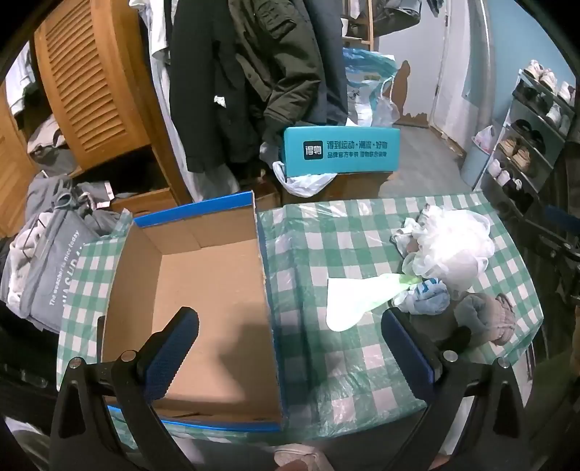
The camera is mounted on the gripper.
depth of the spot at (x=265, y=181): 34.0 inches.
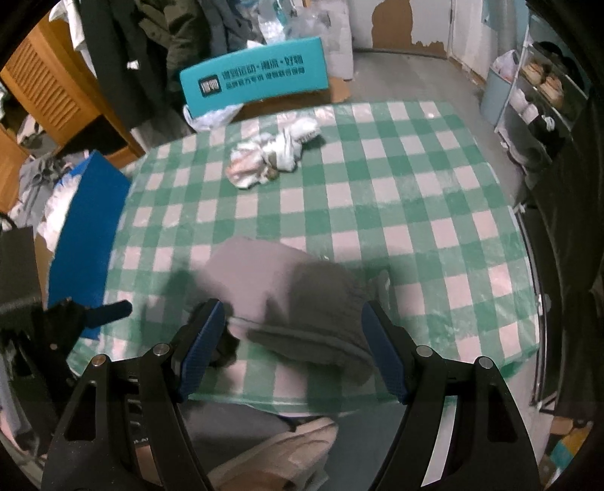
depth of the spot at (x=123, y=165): 32.0 inches.
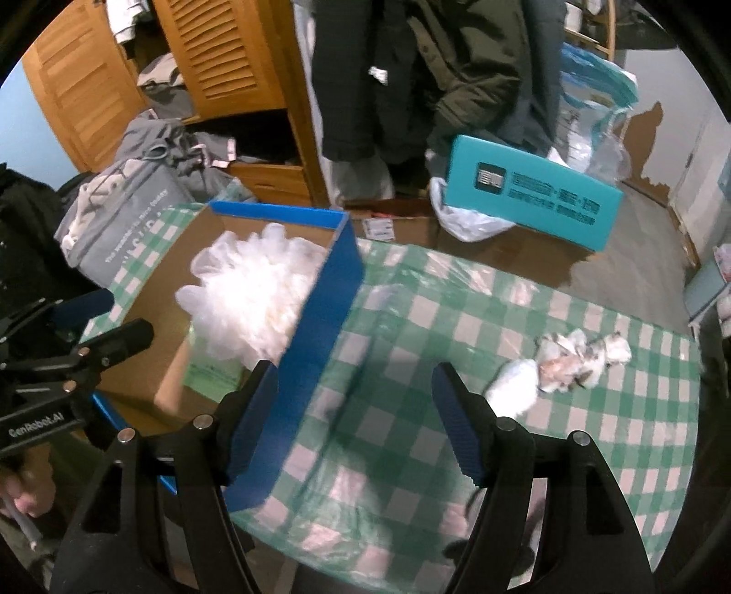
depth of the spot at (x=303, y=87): 23.8 inches.
